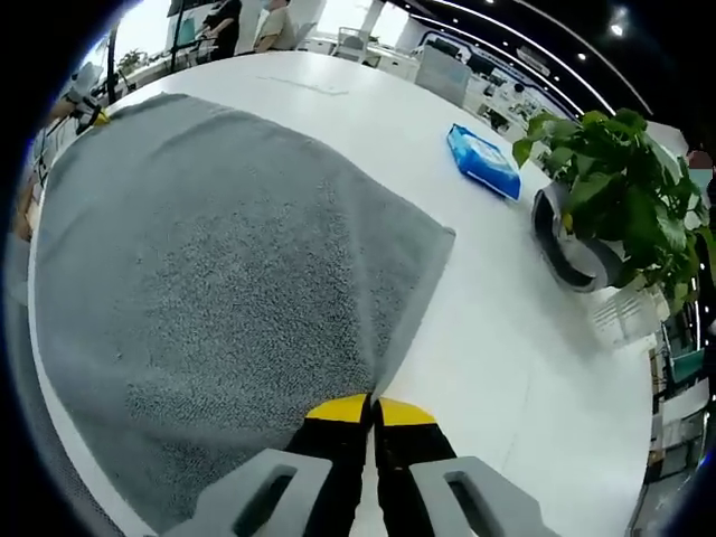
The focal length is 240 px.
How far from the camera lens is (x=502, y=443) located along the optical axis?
0.119 metres

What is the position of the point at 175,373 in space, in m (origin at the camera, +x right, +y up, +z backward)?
(-0.099, -0.047, -0.084)

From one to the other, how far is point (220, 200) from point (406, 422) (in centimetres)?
17.9

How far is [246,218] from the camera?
141 millimetres

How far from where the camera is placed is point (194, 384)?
8.6 cm

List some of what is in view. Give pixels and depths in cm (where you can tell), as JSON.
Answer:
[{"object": "potted plant", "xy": [610, 201]}, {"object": "blue packet", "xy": [483, 162], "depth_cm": 28.2}]

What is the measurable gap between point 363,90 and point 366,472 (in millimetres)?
629

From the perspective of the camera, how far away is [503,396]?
0.139m

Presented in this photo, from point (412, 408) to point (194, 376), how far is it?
4.20 inches

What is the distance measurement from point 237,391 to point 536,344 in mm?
241

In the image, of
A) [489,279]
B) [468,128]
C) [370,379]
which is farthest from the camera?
[468,128]

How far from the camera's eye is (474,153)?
282 millimetres

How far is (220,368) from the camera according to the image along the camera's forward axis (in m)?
0.095

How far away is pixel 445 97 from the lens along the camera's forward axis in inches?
45.31

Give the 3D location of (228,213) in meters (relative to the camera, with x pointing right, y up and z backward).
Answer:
(-0.097, 0.048, -0.139)

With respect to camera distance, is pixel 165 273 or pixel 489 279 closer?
pixel 165 273

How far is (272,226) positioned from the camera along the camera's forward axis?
14.5cm

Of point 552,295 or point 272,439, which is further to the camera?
point 552,295
